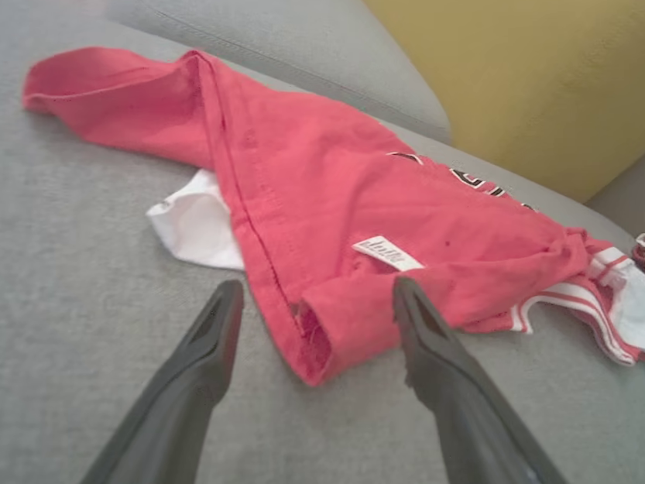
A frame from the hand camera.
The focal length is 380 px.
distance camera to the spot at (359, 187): 0.207 m.
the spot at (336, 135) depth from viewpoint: 0.229 m.
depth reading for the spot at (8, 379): 0.105 m.
